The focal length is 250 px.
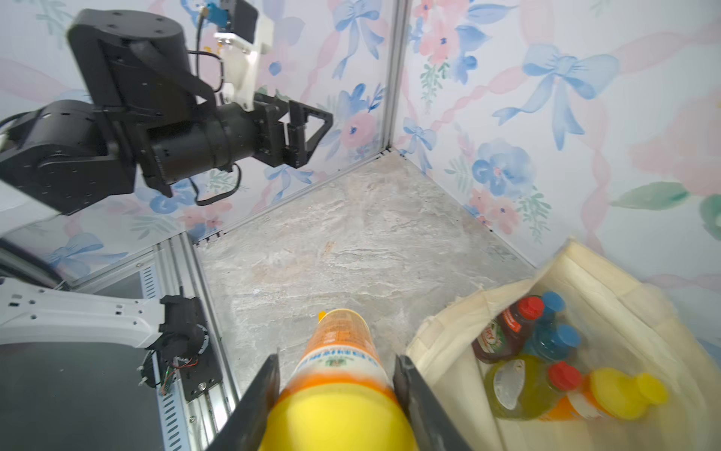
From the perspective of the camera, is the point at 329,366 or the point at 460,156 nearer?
the point at 329,366

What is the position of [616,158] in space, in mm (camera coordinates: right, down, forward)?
(477, -110, 441)

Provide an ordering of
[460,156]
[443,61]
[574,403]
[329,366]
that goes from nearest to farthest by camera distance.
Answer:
[329,366]
[574,403]
[443,61]
[460,156]

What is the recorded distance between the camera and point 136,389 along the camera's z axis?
507mm

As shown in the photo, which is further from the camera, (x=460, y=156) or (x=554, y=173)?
(x=460, y=156)

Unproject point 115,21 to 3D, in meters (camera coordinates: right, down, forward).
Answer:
(-0.162, -0.135, 0.178)

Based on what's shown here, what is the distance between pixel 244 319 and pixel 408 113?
734 mm

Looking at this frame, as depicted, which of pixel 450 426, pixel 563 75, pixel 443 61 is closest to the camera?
pixel 450 426

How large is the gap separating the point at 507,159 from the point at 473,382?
1.538 feet

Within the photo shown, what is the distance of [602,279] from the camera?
32.9cm

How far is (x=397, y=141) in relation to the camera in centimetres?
92.0

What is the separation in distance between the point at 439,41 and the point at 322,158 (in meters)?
0.436

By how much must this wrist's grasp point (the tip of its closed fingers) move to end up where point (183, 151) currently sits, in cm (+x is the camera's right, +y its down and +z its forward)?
(-15.1, -11.5, 14.1)

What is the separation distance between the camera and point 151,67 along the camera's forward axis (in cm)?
18.2

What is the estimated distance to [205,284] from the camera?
2.091 ft

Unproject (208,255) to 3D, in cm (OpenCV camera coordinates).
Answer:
(-36.8, 7.5, 68.5)

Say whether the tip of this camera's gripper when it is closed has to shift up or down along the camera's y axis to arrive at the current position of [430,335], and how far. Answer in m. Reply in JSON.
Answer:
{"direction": "down", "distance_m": 0.098}

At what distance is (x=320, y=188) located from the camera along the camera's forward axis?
81.4 centimetres

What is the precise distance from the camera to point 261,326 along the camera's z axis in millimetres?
576

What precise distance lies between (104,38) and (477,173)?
0.738 meters

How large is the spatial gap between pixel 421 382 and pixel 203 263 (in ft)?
2.349

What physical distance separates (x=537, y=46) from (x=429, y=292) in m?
0.505

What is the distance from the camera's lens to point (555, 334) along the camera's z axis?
1.301 feet

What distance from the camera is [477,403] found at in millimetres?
468

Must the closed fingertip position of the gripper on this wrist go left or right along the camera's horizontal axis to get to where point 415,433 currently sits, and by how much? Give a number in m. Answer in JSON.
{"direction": "right", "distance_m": 0.020}

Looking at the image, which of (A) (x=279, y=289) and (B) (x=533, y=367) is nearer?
(B) (x=533, y=367)

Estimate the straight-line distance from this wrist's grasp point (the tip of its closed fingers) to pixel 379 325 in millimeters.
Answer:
505
